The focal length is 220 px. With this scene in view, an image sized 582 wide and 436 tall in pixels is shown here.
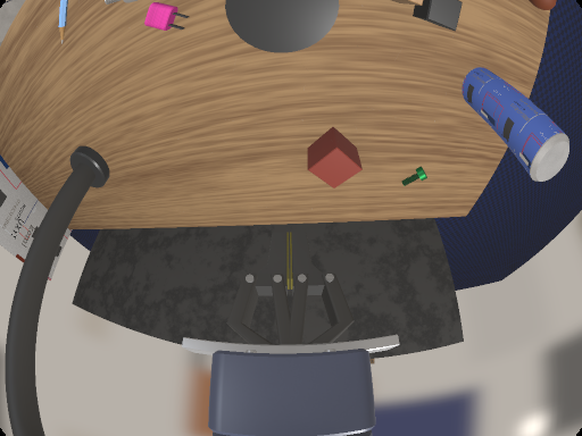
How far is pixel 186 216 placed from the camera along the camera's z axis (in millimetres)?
401

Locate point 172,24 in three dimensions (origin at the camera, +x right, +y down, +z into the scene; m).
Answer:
(-0.113, -0.184, 0.133)

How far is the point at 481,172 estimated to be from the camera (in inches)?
10.30

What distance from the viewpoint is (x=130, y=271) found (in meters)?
0.544

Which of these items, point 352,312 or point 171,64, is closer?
point 171,64

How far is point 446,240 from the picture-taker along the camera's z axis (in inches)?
82.50

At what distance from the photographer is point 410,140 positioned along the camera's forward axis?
241 millimetres

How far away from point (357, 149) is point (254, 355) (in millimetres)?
253

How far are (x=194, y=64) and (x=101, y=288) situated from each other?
2.396 feet

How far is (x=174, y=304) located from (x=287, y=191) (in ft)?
1.333

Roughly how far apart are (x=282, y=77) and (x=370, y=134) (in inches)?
4.78

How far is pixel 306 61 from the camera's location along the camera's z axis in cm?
17.9

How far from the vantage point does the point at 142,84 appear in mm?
188

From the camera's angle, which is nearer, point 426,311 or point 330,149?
point 330,149

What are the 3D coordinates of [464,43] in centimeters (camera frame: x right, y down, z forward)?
(17.8, -17.9, 12.8)

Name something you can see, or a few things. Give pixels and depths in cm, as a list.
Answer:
- coaster [281, 22]: 14.4 cm
- block [333, 158]: 22.5 cm
- cube [438, 16]: 9.9 cm
- can [514, 124]: 10.5 cm
- plug [163, 16]: 11.9 cm
- bolt [415, 176]: 27.6 cm

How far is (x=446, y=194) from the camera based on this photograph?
1.027 ft
